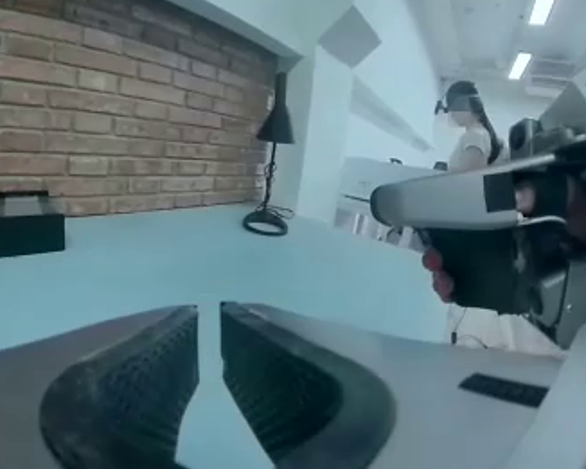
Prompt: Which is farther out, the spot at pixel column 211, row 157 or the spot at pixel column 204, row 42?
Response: spot at pixel column 211, row 157

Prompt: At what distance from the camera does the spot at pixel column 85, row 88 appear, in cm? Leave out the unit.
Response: 48.6

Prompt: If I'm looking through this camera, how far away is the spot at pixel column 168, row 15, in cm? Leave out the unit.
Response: 59.3

